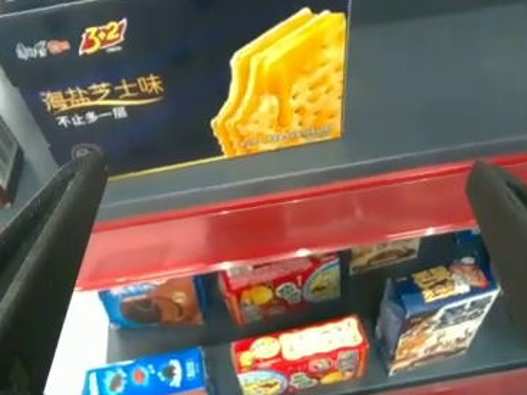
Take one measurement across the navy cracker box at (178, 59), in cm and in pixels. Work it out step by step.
Real span ~ 14.8 cm
Endpoints: (18, 86), (347, 32)
Span in the image = sqrt((347 - 18)**2 + (86 - 32)**2) = 333 px
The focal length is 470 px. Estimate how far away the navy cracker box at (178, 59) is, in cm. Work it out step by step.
Depth = focal length * real span / span in the image = 470 * 14.8 / 333 = 20.9 cm
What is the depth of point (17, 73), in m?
0.203
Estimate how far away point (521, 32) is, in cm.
30.7
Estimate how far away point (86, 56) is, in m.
0.201
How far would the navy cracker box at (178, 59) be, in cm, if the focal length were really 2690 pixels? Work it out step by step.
Depth = focal length * real span / span in the image = 2690 * 14.8 / 333 = 119.6 cm
